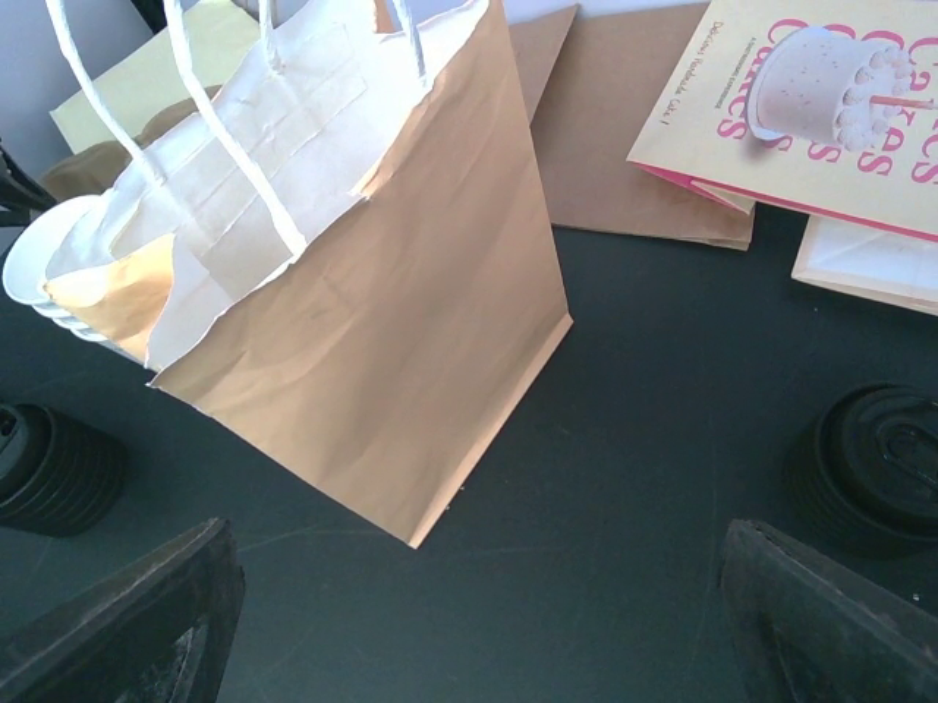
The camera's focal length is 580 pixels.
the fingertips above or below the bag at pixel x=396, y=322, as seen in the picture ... Below.
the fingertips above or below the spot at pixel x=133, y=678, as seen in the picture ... Above.
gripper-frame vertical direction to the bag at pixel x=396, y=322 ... Down.
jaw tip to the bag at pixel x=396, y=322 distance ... 17.5cm.
